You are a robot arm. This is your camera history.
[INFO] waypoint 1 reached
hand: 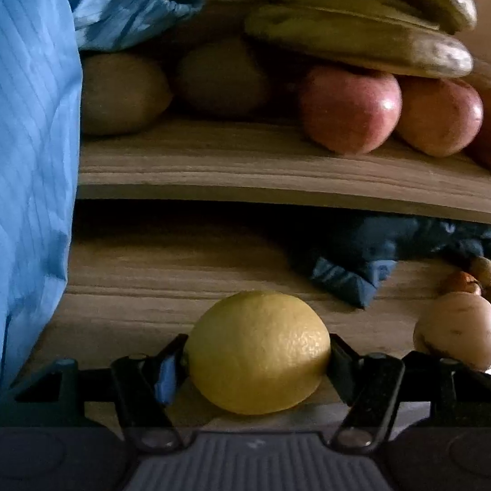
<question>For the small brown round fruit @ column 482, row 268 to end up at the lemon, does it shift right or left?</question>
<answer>left</answer>
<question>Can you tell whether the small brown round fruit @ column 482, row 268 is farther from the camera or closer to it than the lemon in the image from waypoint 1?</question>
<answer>farther</answer>
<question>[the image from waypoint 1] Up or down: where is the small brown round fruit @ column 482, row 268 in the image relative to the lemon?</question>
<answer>up</answer>
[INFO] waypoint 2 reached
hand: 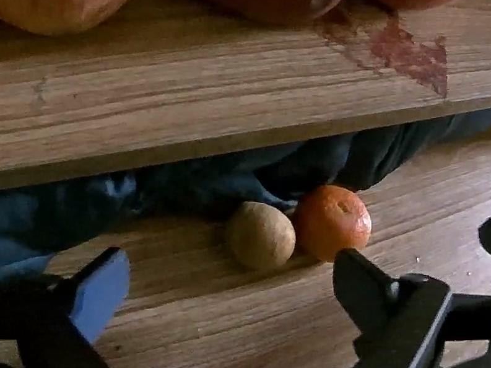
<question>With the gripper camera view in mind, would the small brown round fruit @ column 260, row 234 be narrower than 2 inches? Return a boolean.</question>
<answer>True</answer>
